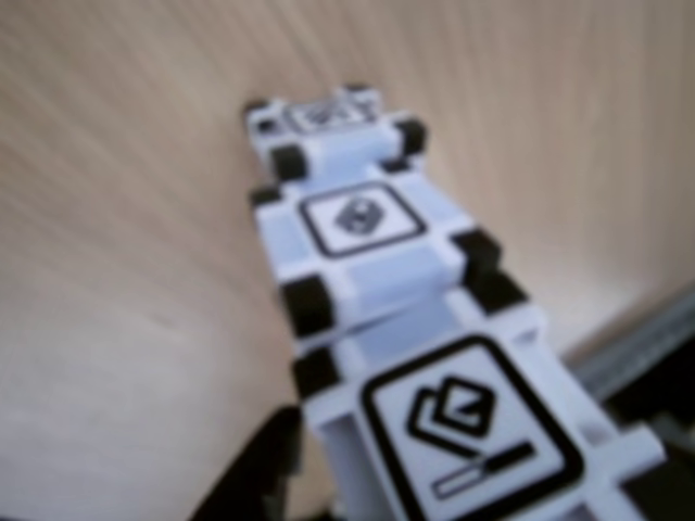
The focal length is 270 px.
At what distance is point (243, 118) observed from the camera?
13.1 cm

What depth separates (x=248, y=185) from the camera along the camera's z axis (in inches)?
5.74

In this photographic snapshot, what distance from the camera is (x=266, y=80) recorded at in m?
0.12

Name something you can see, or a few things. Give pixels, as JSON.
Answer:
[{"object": "wooden worktop", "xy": [129, 271]}]
